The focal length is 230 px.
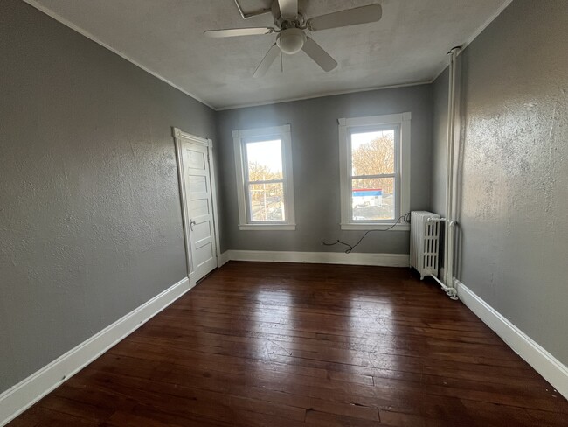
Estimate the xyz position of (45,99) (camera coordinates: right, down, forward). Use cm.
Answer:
(-166, -79, 160)

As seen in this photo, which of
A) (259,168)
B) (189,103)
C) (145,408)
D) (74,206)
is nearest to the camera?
(145,408)

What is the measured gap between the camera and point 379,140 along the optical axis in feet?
11.1

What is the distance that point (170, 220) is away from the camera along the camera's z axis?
276 centimetres

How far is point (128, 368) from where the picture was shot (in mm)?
1726

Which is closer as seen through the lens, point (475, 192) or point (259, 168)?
point (475, 192)

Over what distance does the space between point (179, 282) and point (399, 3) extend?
345 centimetres

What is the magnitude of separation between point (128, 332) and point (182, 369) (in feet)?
2.77

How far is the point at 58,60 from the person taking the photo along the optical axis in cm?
169

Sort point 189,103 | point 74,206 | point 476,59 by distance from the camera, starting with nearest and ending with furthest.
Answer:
point 74,206 → point 476,59 → point 189,103

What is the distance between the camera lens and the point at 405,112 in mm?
3211

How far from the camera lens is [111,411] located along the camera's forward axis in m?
1.39

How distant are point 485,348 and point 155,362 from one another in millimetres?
2531

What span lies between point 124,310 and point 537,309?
10.7 ft

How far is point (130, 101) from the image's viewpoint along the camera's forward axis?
89.4 inches

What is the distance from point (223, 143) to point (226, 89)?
952mm

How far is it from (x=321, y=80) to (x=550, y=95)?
2.16 meters

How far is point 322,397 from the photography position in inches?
55.4

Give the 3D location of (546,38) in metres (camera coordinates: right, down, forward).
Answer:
(1.63, -1.09, 1.43)

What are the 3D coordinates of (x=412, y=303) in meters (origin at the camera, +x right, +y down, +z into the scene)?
(1.37, 0.95, 2.45)

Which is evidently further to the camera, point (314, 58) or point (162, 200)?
point (162, 200)

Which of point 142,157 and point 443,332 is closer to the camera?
point 443,332

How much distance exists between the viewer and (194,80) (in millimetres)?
2785
